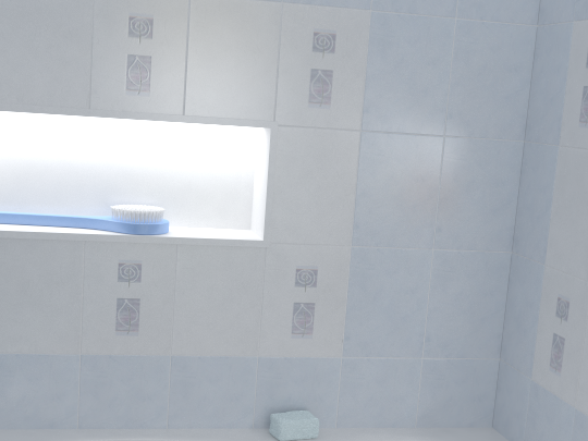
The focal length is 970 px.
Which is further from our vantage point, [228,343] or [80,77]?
[228,343]

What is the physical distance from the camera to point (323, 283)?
280 cm

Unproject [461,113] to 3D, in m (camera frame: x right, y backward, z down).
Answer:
(0.48, -2.82, -0.31)

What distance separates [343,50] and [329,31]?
7cm

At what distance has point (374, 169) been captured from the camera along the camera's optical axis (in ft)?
9.15

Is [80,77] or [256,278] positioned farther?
[256,278]

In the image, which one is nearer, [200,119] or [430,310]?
[200,119]

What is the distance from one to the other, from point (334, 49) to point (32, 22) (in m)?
0.82

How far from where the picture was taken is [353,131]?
9.05ft

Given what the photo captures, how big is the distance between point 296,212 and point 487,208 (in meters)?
0.58

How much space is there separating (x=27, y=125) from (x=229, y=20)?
649 millimetres

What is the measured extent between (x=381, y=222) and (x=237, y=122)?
513 mm

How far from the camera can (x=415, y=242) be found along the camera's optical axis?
9.34ft

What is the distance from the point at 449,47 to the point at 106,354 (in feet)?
4.28

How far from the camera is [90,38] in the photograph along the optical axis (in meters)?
2.56

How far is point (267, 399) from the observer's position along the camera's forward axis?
9.22ft

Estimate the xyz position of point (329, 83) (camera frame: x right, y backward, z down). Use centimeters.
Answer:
(10, -272, -38)

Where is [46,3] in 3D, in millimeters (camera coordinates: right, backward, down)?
(-644, -2527, -563)

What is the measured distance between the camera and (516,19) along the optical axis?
2820mm

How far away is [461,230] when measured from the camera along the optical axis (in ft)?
9.43

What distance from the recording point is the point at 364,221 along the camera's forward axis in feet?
9.20
